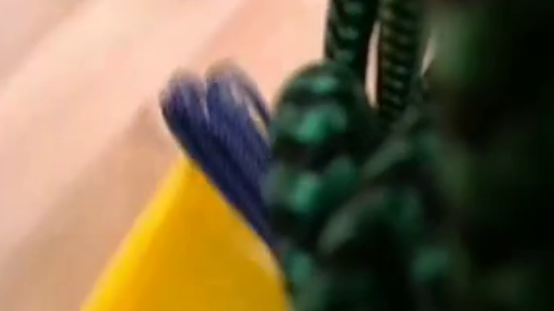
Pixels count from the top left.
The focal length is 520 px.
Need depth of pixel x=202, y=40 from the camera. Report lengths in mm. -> 255 mm.
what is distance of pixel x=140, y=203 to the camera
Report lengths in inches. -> 9.1 in.
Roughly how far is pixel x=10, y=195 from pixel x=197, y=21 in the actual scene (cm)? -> 11.2 cm.
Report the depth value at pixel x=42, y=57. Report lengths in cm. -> 22.8 cm.
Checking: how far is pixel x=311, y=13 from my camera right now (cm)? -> 27.9 cm.
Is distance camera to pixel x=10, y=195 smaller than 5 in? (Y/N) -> N.
